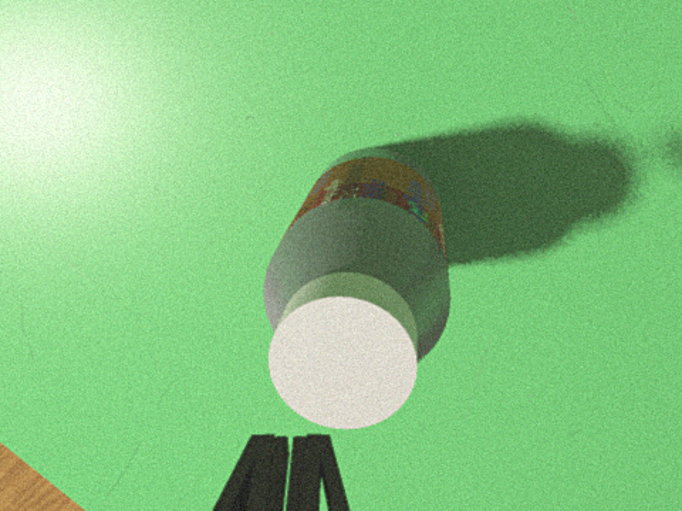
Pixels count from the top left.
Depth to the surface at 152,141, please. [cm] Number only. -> 23.8
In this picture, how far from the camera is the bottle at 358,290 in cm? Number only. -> 13.6
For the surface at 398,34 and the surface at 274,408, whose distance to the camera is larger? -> surface at 274,408
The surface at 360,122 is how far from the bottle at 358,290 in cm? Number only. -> 10.5
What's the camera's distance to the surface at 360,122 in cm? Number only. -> 22.8
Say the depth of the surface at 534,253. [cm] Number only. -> 23.6
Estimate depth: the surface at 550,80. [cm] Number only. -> 21.6
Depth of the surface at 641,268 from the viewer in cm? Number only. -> 23.4
